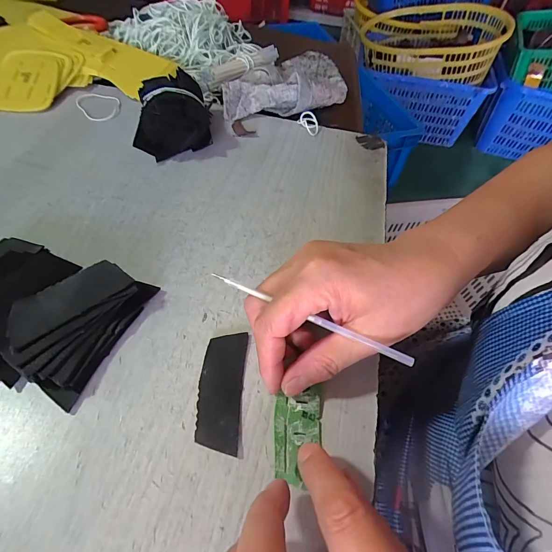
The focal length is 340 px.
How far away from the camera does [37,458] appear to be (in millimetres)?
187

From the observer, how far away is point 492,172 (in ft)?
5.759

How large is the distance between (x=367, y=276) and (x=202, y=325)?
0.396 feet

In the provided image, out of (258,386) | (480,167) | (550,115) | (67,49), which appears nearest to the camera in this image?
(258,386)

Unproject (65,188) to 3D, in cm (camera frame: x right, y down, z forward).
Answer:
(-19.2, -8.0, 31.4)

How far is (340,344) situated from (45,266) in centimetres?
20.4

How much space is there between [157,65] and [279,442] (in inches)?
18.09

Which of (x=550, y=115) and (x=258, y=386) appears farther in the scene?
(x=550, y=115)

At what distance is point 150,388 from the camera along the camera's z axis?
8.41 inches

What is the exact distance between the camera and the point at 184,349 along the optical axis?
0.757ft

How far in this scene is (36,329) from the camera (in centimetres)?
20.8

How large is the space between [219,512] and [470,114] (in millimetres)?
1939

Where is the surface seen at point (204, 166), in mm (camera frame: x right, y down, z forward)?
(-72, -111, 347)

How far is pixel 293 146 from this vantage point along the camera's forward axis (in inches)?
14.84

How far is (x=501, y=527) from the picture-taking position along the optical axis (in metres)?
0.164

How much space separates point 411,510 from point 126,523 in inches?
7.77

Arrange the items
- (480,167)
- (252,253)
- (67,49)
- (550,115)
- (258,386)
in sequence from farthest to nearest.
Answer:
1. (480,167)
2. (550,115)
3. (67,49)
4. (252,253)
5. (258,386)

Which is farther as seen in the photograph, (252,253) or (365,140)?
(365,140)

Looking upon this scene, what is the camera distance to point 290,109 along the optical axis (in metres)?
0.411

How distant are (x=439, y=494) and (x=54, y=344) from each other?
0.861 feet

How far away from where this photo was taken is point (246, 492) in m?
0.185

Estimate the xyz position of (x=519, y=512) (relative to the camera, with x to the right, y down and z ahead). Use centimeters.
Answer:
(11.2, 10.8, 15.8)

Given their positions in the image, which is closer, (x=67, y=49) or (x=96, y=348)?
(x=96, y=348)
